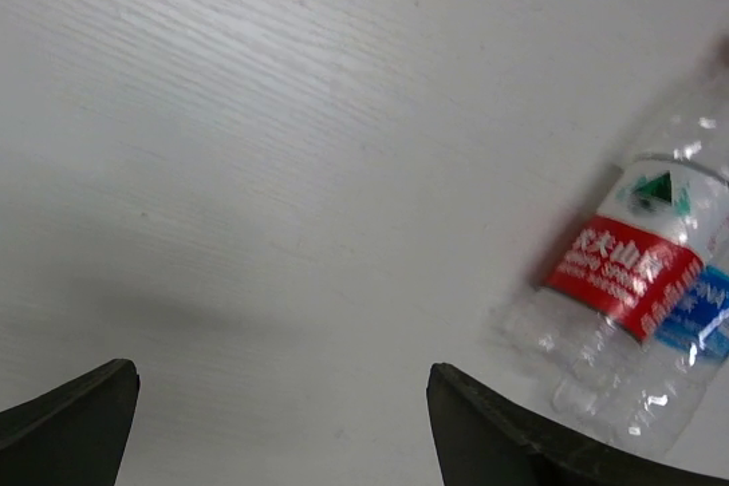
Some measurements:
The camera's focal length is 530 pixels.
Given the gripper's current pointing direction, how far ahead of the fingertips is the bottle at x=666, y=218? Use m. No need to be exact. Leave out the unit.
0.13
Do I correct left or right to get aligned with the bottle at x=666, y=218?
right
